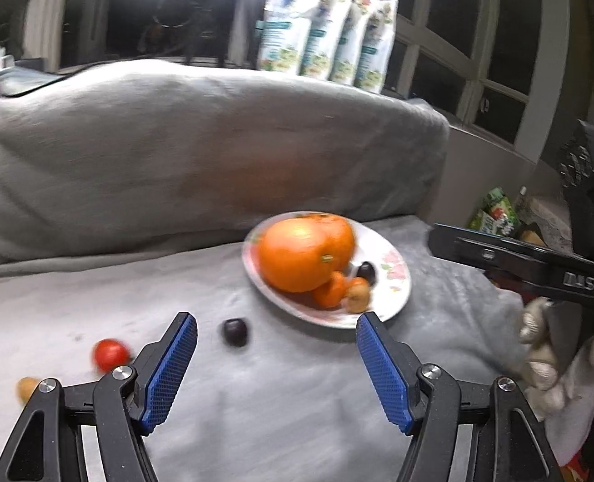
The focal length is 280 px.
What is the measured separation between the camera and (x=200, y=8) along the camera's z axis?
0.228 meters

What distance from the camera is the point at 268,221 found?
0.327 meters

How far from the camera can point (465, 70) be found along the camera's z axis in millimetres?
1332

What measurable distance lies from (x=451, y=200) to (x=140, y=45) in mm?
1133

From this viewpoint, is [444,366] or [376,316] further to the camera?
[444,366]

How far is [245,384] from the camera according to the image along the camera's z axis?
193 mm

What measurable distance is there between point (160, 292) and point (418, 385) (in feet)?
0.794

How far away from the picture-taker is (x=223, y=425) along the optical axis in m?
0.161

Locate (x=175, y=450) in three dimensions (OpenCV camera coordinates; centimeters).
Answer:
(-7.9, 14.3, 13.6)

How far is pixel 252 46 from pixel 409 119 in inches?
9.45

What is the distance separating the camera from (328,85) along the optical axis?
28.7cm

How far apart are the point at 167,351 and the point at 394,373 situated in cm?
7.7

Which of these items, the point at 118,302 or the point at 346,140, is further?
the point at 346,140

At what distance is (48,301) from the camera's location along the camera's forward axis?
7.51 inches

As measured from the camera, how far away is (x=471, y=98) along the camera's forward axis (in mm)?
1480

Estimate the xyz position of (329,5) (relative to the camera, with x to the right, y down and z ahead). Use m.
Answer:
(0.069, -0.430, 0.373)

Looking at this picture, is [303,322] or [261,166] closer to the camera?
[303,322]

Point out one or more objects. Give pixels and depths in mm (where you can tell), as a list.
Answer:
- grey blanket-covered cushion (173, 154): 226 mm
- red cherry tomato (111, 353): 158 mm
- white floral plate (396, 275): 300 mm
- small tan fruit (26, 388)
- dark plum (235, 331): 215 mm
